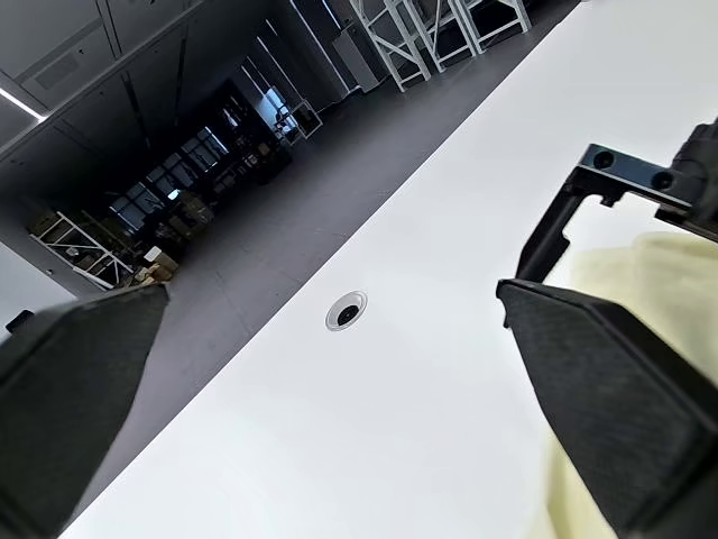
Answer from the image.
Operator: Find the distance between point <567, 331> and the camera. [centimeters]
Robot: 6.7
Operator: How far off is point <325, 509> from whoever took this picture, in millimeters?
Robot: 260
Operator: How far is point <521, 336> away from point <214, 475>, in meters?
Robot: 0.411
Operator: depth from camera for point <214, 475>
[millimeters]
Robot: 382
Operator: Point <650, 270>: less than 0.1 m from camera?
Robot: No.
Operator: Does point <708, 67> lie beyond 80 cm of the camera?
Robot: No.
